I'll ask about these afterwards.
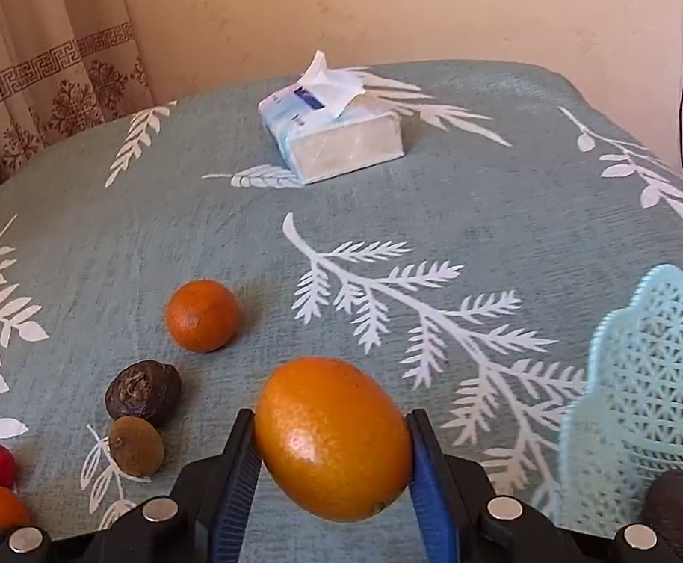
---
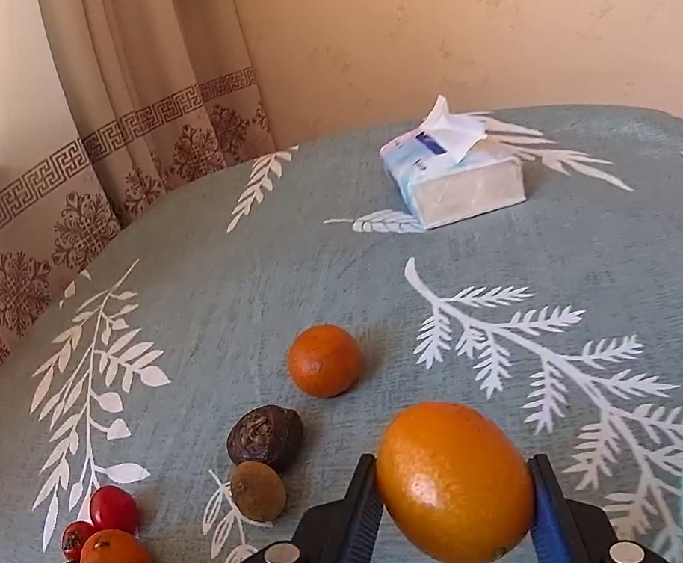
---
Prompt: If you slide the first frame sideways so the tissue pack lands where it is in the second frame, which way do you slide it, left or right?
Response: Right.

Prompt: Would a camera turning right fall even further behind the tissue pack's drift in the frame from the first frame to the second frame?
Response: No.

